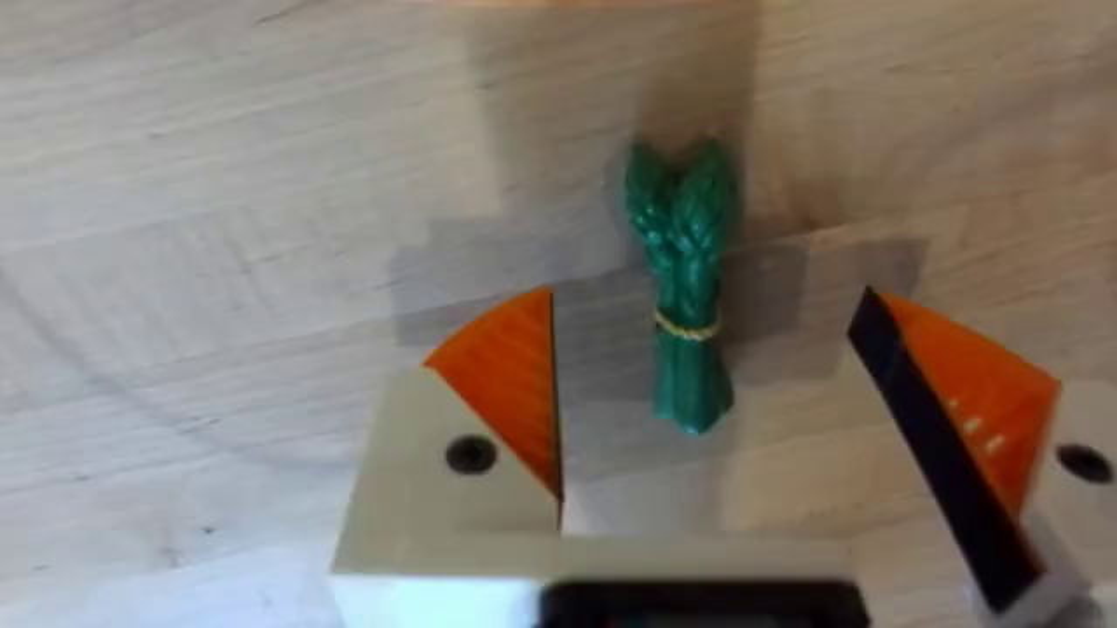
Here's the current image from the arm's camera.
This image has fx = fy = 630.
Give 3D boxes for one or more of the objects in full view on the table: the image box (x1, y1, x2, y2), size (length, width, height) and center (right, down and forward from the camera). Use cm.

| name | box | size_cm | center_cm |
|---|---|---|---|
| green toy asparagus bundle | [625, 140, 738, 434] | [9.0, 3.0, 2.8] | [3.9, -0.7, 20.2] |

